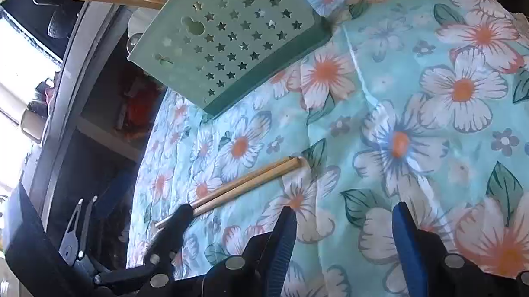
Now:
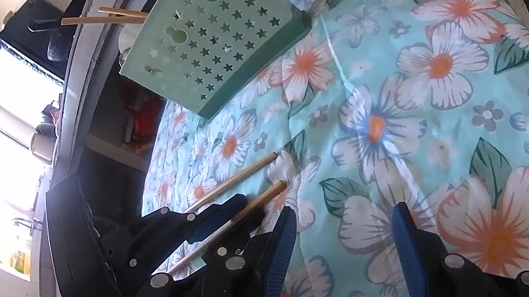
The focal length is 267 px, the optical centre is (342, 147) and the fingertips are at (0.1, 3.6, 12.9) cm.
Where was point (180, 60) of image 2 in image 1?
[194, 53]
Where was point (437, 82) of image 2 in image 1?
[460, 105]
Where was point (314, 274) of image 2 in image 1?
[331, 282]
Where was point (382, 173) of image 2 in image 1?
[404, 187]
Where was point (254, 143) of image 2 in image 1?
[268, 146]
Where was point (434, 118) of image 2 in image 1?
[456, 140]
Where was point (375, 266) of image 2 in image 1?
[394, 276]
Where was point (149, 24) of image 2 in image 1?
[166, 12]
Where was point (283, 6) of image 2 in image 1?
[305, 10]
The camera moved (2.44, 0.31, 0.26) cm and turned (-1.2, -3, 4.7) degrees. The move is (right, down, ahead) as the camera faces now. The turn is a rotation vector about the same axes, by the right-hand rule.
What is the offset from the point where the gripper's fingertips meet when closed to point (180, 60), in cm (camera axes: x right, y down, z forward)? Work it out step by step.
In image 1: (194, 53)
Lens distortion: too large to triangulate
Estimated depth ≈ 23.9 cm
Right of the camera ≈ -17.5 cm
Down from the camera ≈ -9.4 cm
Offset = (right, down, depth) − fingertips = (-17.5, -9.4, 23.9) − (0.1, 3.6, 12.9) = (-17.6, -13.0, 11.0) cm
Between the fingers? no
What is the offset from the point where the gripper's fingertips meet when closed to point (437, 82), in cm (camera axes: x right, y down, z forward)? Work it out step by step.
In image 1: (460, 105)
Lens distortion: too large to triangulate
Estimated depth ≈ 15.6 cm
Right of the camera ≈ 6.0 cm
Down from the camera ≈ -4.1 cm
Offset = (right, down, depth) − fingertips = (6.0, -4.1, 15.6) − (0.1, 3.6, 12.9) = (5.9, -7.7, 2.7) cm
Between the fingers? no
